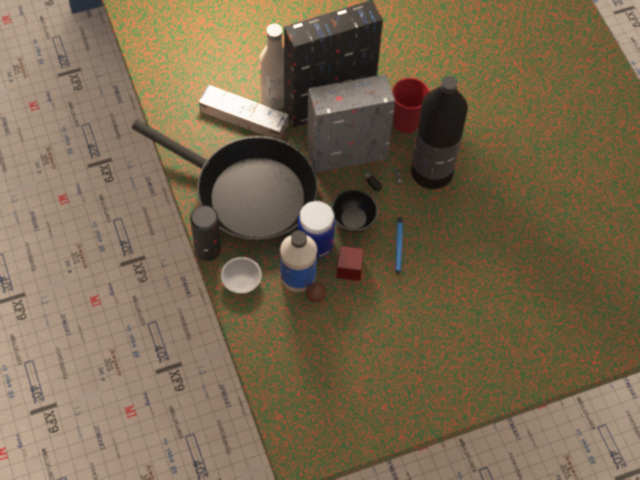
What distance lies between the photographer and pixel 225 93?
262.9 cm

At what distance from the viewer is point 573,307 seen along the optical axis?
2452 mm

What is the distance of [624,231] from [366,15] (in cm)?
67.7

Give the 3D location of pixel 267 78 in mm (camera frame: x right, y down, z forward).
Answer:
(-107, -329, 2564)

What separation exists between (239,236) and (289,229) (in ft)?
0.324

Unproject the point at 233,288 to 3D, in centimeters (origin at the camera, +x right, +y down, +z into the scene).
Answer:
(-16.8, 9.4, 244.5)

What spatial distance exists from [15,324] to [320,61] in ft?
4.587

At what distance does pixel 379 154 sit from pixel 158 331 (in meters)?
1.102

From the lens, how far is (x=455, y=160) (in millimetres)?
2514

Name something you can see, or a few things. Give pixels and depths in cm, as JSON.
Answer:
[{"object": "box", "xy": [349, 122], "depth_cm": 244.9}, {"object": "bowl", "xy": [241, 275], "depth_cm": 246.3}]

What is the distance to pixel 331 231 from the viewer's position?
2417mm

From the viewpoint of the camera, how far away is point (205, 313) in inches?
136.17

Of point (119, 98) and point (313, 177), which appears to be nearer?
point (313, 177)

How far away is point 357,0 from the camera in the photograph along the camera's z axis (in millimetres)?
2801

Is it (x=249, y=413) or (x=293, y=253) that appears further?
(x=249, y=413)

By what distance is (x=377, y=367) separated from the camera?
238.2 centimetres

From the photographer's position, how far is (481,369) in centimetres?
238.5
